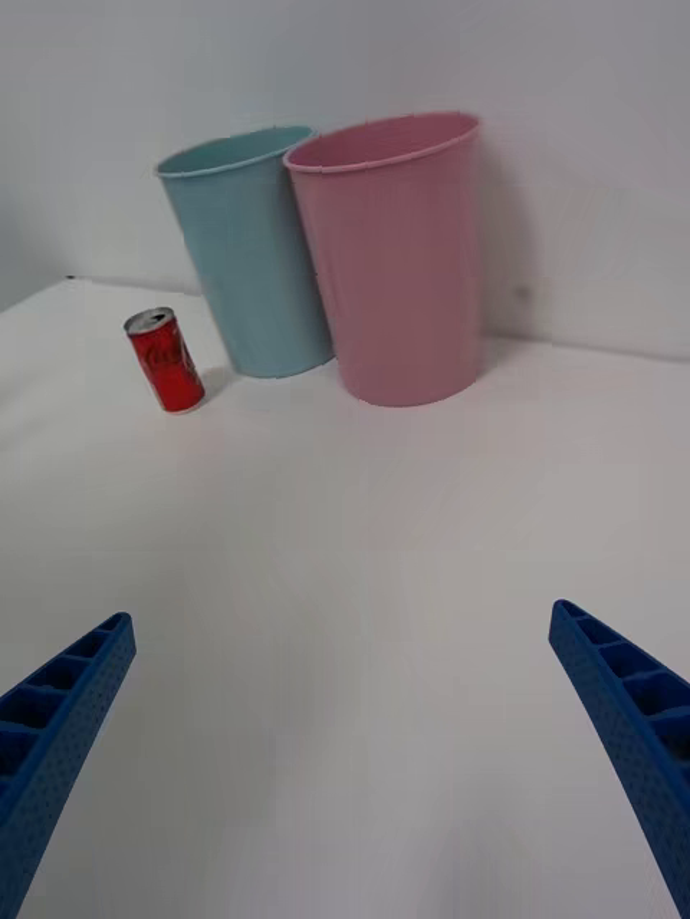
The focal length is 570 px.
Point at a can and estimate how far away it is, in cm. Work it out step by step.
Location: (166, 359)
Endpoints: (144, 310), (187, 410)
Size in the image = √((187 − 144)² + (410 − 310)²) = 109 px
Real size ≈ 11.3 cm
Distance from the camera = focal length × real size ÷ size in the image = 570 × 11.3 ÷ 109 = 59.1 cm
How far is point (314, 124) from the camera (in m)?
0.593
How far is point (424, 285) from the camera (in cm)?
47.6
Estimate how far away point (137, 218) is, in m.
0.855
